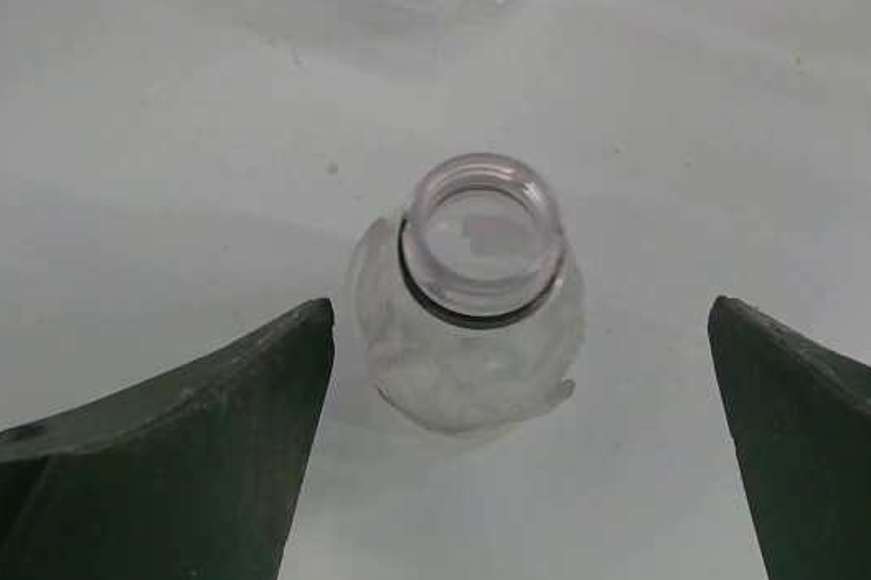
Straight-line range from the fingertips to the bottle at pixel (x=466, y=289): 0.041 metres.
